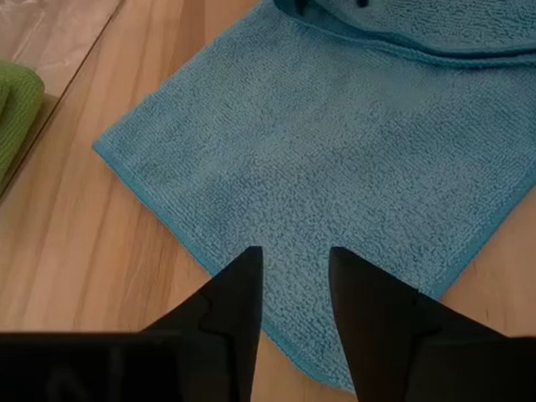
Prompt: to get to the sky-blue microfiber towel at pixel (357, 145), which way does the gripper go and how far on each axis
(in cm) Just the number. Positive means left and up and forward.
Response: -3.6, +1.9, +9.4

